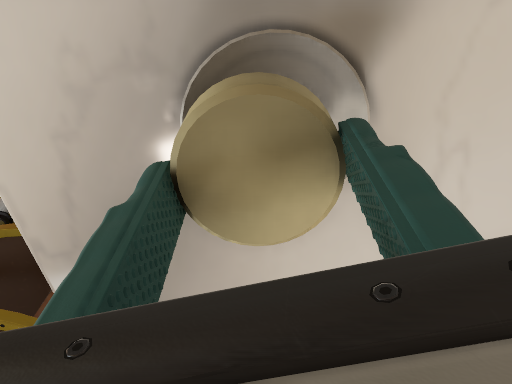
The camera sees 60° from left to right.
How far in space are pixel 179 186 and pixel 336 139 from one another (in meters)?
0.064

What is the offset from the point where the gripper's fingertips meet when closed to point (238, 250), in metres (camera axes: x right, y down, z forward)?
(-0.012, 0.046, 0.084)

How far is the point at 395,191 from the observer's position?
0.376ft

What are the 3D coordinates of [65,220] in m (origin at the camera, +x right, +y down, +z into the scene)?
(-0.113, 0.017, 0.261)

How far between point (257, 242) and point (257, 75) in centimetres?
6.9

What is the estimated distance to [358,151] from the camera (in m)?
0.145

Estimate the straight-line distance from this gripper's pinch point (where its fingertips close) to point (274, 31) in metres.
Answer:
0.066

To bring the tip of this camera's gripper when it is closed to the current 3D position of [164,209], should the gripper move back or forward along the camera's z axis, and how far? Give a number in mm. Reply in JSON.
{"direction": "back", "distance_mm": 23}

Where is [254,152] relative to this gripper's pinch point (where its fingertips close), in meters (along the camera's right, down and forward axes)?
(-0.002, -0.005, -0.017)

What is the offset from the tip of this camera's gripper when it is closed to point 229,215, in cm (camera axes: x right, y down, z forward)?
(-1.2, 2.0, -0.4)

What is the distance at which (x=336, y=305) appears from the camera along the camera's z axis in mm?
67

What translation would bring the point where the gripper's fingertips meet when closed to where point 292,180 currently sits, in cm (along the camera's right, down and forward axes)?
(1.3, 0.6, -1.1)

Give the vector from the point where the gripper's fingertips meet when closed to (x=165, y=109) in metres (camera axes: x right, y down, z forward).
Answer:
(-0.049, -0.033, 0.046)

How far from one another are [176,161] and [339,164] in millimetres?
63

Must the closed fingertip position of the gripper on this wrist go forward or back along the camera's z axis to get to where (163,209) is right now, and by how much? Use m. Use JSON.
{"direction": "back", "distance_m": 0.024}

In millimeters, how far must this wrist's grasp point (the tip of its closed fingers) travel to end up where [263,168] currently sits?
14

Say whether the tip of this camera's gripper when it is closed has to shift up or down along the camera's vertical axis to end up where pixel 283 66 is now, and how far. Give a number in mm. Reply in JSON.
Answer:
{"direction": "up", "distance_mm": 51}

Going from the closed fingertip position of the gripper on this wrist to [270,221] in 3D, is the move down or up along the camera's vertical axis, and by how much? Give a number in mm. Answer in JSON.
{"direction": "down", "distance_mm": 23}

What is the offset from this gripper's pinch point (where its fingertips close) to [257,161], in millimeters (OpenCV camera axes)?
(-1, -1, -15)

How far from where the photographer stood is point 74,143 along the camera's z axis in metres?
0.240
